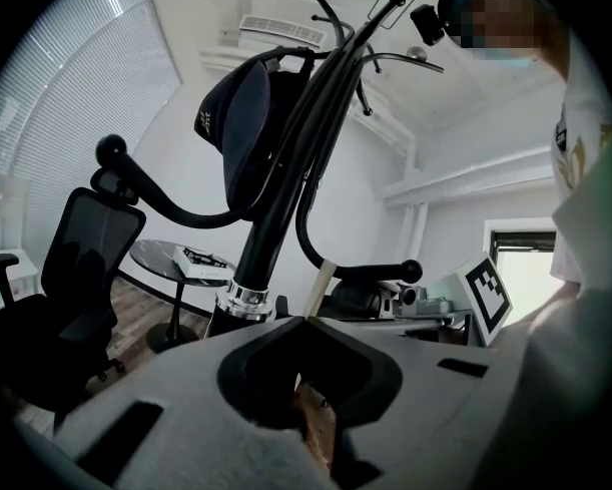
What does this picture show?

A tilted wide-angle view from a gripper of a black coat stand with a dark cap on it, in a white-walled office room.

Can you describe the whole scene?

A black coat rack with curved arms stands in the middle, with a dark cap hung on it. To the left are a black mesh office chair, a small round table with a box on it and a window with blinds. On the right, a person in a white top is partly in view, near a black and white marker.

The point at [228, 295] vs the dark cap @ [236, 128]: is the first one nearer the camera? Return a boolean.

false

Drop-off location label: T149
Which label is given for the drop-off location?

T149

Depth of the point @ [257, 238] from the viewer?

about 0.122 m

Tell me the distance from the viewpoint to the point at [338, 169].

about 1.654 m

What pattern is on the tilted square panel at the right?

black and white blocky marker pattern

Find the depth of the beige strap @ [324, 282].

about 0.118 m

